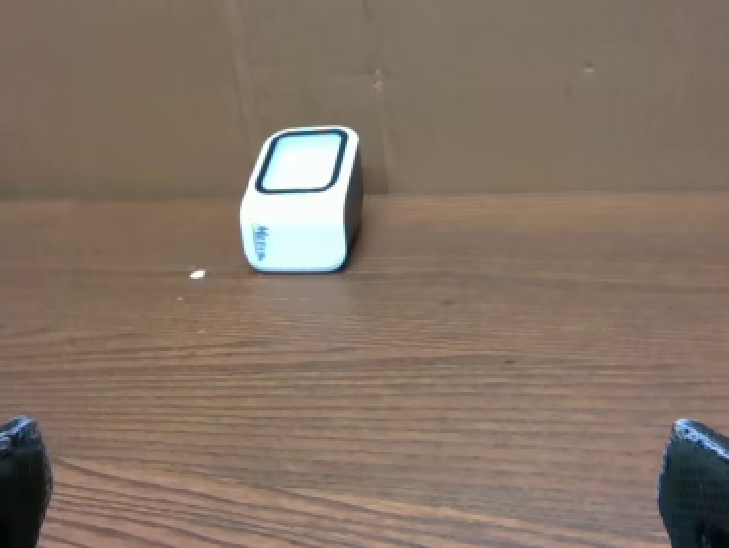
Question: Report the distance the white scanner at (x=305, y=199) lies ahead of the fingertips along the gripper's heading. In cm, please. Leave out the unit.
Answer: 40.3

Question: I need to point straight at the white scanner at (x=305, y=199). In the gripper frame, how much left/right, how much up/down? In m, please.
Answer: 0.040 to the left / 0.126 down

